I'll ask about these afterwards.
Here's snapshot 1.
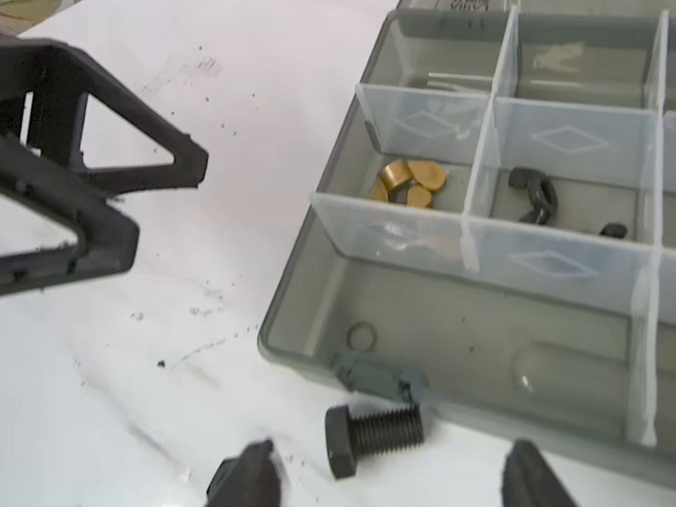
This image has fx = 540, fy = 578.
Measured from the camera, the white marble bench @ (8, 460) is 0.306m away.
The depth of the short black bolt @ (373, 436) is 0.239m.
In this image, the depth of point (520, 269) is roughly 0.236m.
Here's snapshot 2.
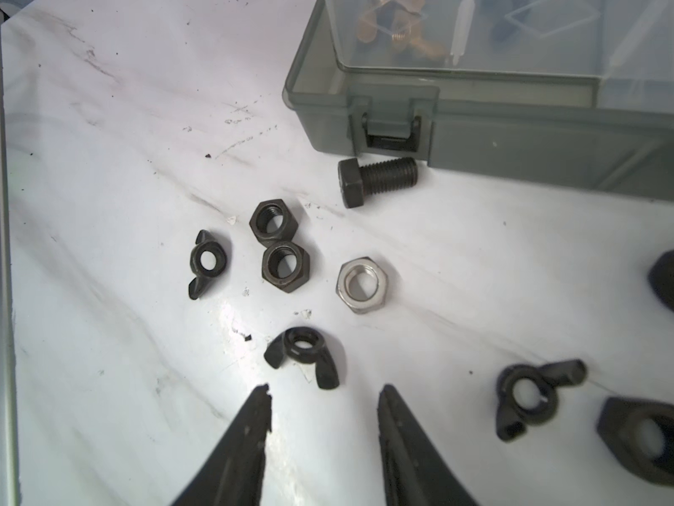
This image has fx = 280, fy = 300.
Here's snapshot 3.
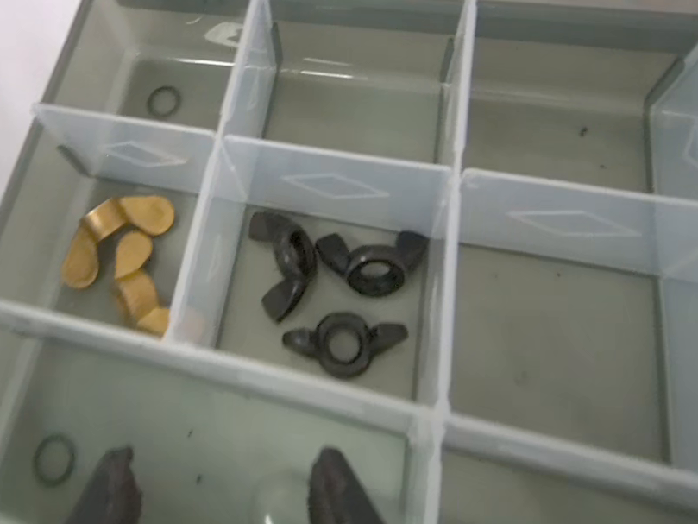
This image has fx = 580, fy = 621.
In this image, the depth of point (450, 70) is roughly 0.232m.
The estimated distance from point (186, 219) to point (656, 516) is 0.173m.
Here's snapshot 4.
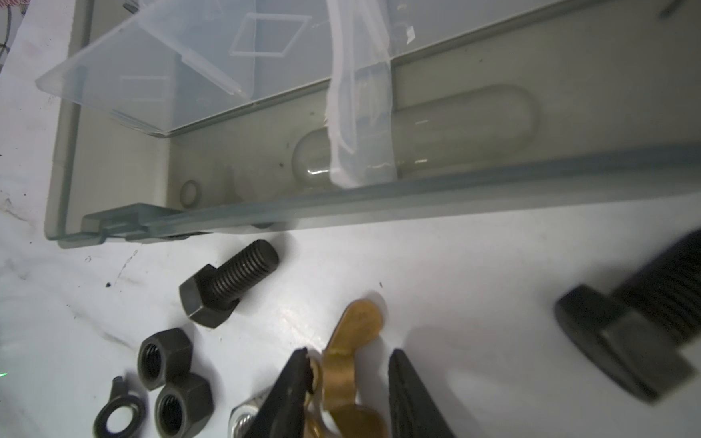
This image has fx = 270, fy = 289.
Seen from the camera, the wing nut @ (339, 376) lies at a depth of 0.096m.
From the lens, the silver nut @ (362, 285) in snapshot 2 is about 0.150m away.
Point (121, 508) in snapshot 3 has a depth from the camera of 0.084m.
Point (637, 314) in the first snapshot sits 0.220m from the camera.
